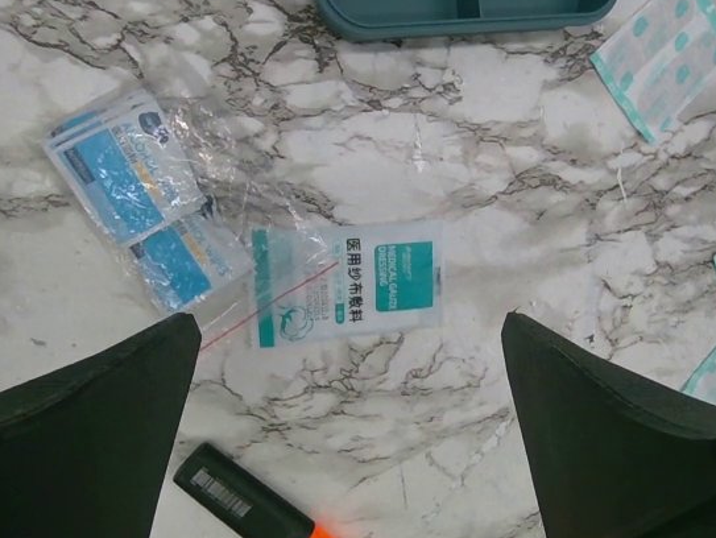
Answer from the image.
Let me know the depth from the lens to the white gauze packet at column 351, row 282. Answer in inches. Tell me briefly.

Close to 10.5 inches.

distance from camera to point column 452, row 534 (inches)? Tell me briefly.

That's 12.0 inches.

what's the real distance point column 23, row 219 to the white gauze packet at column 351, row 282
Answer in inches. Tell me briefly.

I'd say 6.0 inches.

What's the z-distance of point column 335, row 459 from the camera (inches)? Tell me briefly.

Close to 11.1 inches.

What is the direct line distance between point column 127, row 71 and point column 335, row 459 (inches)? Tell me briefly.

Around 8.6 inches, point to point.

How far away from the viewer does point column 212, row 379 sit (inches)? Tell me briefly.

10.3 inches or so.

